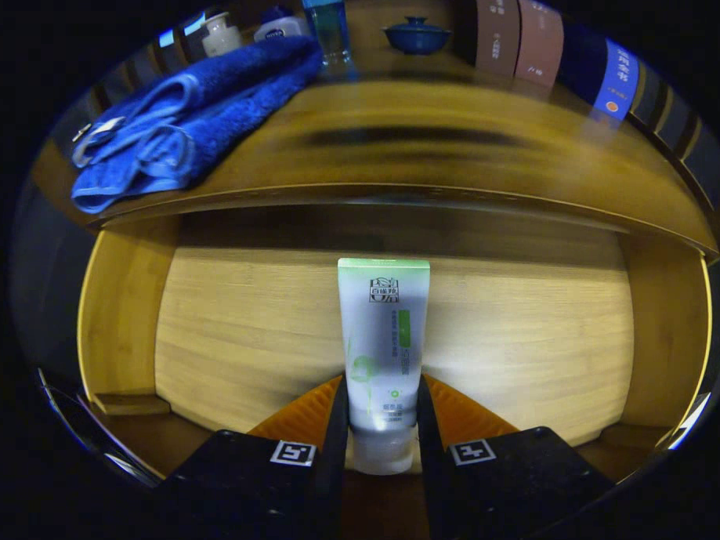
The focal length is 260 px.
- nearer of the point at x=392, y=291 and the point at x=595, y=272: the point at x=392, y=291
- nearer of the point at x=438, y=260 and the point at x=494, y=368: the point at x=494, y=368
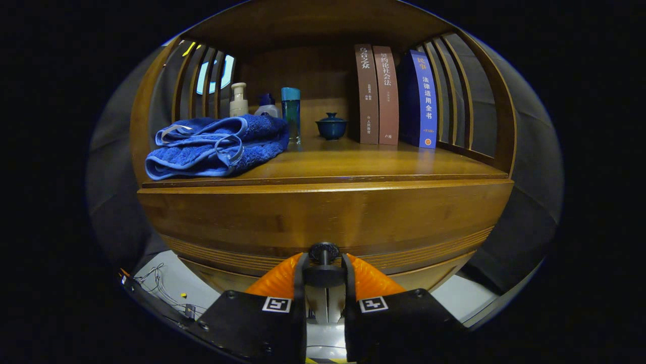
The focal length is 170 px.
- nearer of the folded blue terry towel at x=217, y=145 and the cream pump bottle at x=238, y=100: the folded blue terry towel
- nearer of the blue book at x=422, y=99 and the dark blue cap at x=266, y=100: the blue book
